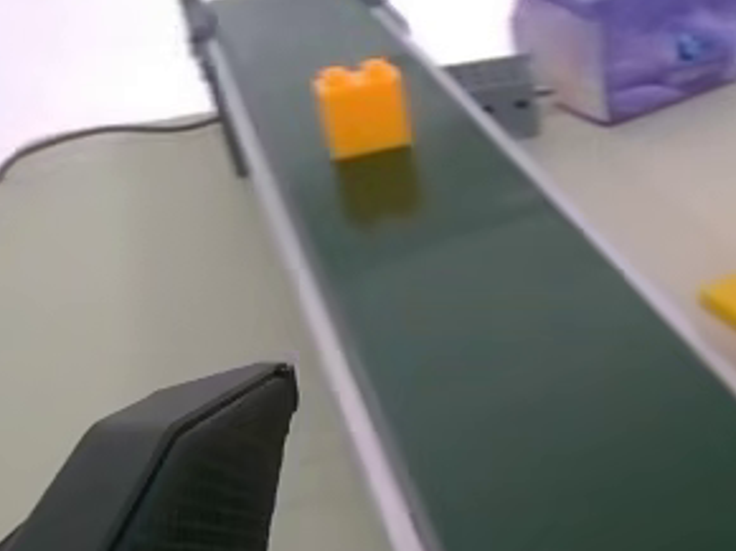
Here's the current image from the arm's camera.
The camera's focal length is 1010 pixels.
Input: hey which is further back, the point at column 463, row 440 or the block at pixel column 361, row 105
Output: block at pixel column 361, row 105
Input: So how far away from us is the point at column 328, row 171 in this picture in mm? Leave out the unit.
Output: 380
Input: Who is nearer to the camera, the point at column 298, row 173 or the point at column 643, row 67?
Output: point at column 298, row 173
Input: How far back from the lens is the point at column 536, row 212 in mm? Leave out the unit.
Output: 322
